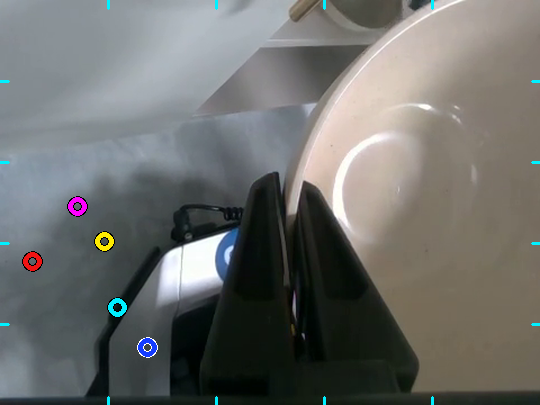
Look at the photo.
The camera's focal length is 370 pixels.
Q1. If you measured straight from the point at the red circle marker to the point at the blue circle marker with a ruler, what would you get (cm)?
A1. It comes to 28.9 centimetres.

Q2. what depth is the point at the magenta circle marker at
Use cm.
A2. 66.3 centimetres, roughly.

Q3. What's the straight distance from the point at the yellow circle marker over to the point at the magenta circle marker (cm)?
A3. The distance is about 8.1 centimetres.

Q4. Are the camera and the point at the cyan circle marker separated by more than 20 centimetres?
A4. Yes

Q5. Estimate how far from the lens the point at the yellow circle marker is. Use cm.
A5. Estimated at 68.6 centimetres.

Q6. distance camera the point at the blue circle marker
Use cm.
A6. 51.3 centimetres.

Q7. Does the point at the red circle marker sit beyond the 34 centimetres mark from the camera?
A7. Yes

